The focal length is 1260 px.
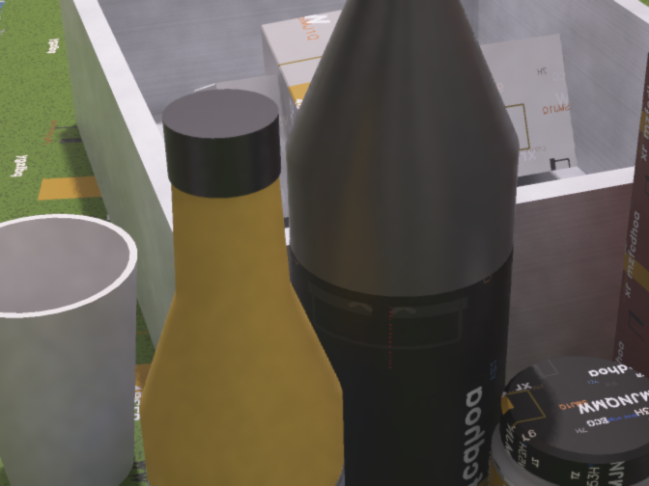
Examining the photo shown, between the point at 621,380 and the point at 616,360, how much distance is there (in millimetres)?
80

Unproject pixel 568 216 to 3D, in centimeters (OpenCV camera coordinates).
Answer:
(10.1, -1.1, 51.8)

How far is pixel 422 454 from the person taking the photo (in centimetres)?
42.9

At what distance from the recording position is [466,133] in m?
0.38

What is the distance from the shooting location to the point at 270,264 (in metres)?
0.34

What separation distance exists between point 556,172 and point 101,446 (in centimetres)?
37.1

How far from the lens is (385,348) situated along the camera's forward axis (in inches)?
16.00

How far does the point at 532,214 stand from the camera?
0.51 m

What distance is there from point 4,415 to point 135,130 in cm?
14.4

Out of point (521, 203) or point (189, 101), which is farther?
point (521, 203)

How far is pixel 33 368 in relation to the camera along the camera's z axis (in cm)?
48.8

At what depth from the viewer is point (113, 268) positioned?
0.54 meters

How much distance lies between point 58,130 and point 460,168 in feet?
1.73

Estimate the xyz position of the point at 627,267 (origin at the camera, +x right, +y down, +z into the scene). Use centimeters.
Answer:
(11.6, 0.9, 47.9)

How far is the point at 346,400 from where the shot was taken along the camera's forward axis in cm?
42.4

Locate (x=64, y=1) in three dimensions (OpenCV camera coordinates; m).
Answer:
(-0.162, -0.150, 0.785)

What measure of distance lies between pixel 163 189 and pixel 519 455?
0.20 m

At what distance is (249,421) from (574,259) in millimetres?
229

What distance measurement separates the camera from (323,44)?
68.0 cm
